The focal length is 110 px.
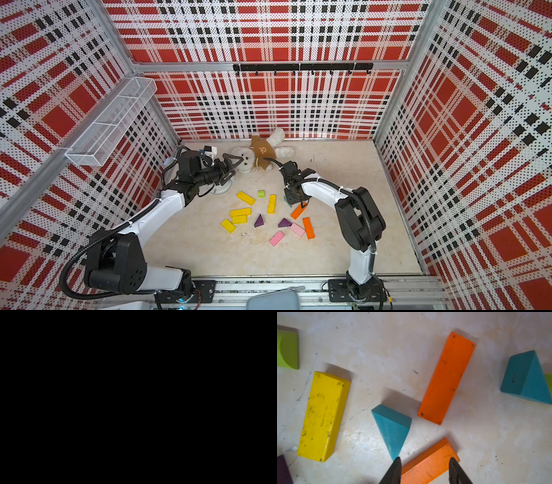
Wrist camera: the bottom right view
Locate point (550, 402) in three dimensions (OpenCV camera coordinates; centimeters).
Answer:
(14.3, 0.4, 11.0)

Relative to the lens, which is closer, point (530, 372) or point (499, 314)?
point (530, 372)

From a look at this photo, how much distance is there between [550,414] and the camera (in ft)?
0.464

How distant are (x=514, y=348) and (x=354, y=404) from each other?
0.205 m

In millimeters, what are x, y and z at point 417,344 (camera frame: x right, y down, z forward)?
(4, -57, 133)

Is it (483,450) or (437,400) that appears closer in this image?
(437,400)

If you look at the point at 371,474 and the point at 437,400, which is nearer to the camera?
the point at 437,400

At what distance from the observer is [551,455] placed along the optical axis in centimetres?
14.8

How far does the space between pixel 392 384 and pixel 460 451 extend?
0.120 metres

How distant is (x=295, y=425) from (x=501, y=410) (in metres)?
0.254

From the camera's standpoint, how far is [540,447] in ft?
0.481

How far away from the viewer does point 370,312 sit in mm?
130

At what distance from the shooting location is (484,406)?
14.1 centimetres

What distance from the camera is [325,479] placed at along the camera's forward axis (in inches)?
5.92

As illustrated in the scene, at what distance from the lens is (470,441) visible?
146mm

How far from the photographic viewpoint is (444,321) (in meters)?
0.130

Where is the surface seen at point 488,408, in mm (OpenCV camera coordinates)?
(96, 12, 141)

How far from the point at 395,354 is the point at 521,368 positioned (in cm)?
13.9

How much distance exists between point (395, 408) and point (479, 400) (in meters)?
0.106

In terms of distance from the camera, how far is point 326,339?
0.434 feet

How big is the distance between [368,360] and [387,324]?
0.043 metres
